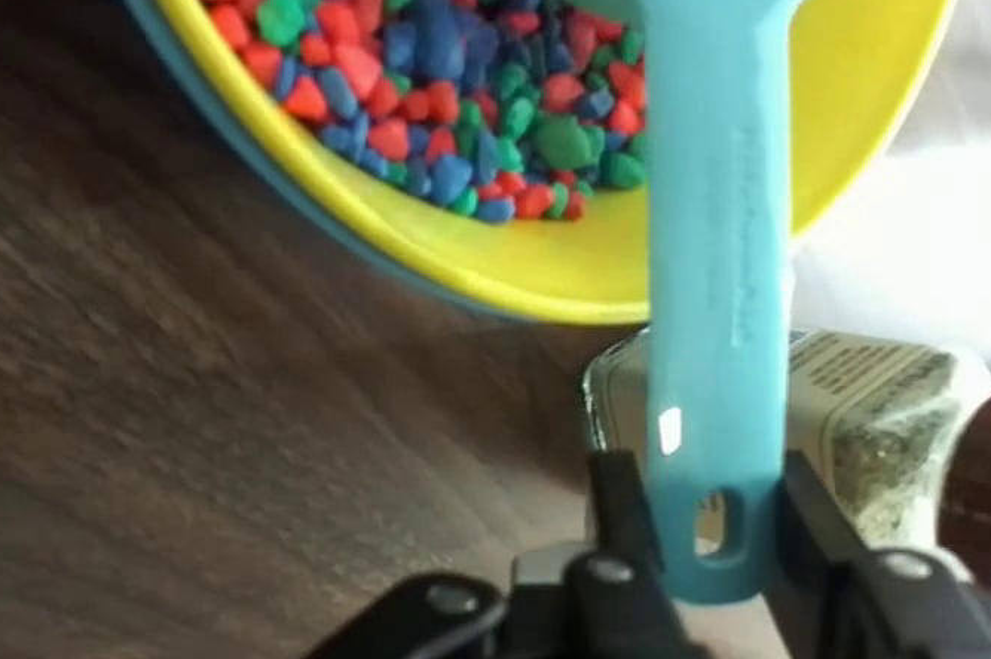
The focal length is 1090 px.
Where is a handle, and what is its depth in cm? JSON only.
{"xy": [716, 57], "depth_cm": 14.7}
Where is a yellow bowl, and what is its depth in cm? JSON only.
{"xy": [557, 272], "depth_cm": 17.2}
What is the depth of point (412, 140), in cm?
16.7
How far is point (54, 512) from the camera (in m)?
0.191
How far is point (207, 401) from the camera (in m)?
0.206
